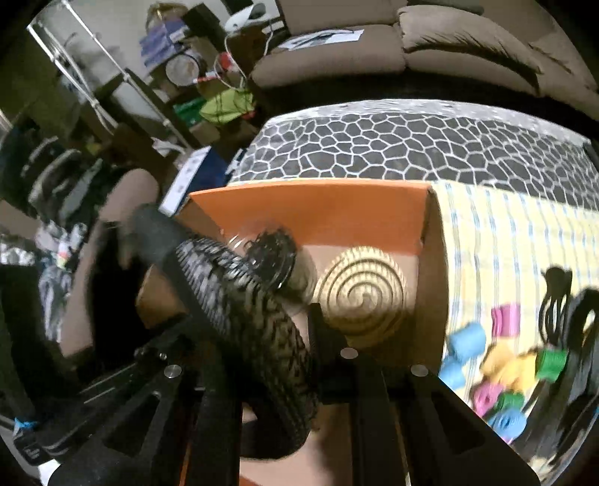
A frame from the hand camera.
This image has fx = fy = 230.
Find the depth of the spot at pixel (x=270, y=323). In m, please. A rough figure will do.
around 0.08 m

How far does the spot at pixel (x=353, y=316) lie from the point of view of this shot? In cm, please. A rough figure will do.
around 18 cm

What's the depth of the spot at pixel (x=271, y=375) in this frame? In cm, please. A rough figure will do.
around 7 cm

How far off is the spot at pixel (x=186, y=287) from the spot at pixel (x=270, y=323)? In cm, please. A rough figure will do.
around 4 cm

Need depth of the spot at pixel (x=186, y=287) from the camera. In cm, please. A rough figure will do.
around 8 cm

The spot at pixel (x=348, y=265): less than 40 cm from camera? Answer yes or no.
yes

